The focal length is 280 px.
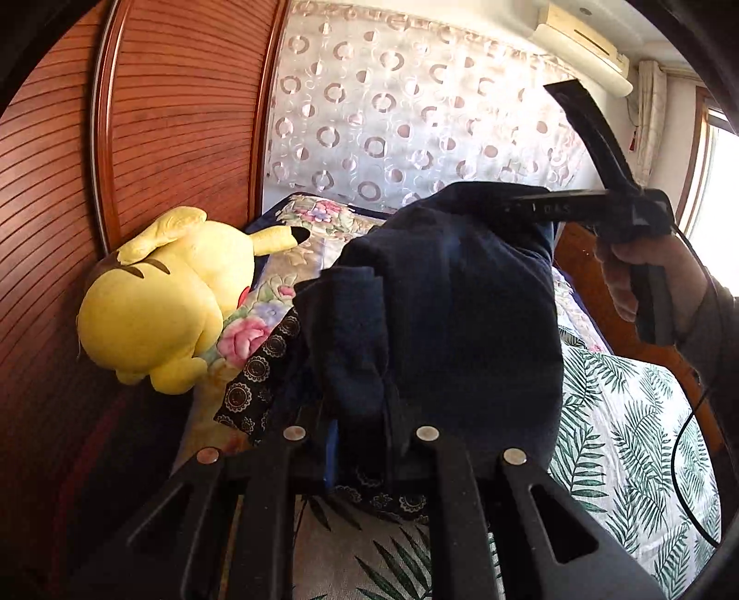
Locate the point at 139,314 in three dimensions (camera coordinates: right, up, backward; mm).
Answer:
(-292, -5, -290)

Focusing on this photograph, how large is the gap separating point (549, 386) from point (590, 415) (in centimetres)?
17.6

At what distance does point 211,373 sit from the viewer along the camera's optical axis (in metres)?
0.417

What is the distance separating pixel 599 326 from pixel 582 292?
299 mm

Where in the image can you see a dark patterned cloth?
(259, 374)

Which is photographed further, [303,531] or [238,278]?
[238,278]

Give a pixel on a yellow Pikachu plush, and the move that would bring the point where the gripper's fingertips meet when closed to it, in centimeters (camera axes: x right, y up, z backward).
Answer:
(166, 300), offset (-27.1, 4.8, -19.8)

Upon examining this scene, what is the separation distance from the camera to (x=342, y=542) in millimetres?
122

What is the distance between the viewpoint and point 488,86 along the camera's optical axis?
1281 millimetres

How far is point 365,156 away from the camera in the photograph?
1683mm

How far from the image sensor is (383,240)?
15.1 cm

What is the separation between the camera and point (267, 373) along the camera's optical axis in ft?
0.431

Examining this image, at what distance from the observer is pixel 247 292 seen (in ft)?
1.716

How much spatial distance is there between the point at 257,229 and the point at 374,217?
0.557 metres

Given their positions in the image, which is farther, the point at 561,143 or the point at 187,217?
the point at 561,143

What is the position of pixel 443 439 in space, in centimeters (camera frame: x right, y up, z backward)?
(2.3, -3.6, -7.2)

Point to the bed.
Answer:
[647,439]

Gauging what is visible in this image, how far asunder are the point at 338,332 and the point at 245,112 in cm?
96.7

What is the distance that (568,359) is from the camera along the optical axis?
27.5cm

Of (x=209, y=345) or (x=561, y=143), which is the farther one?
(x=561, y=143)
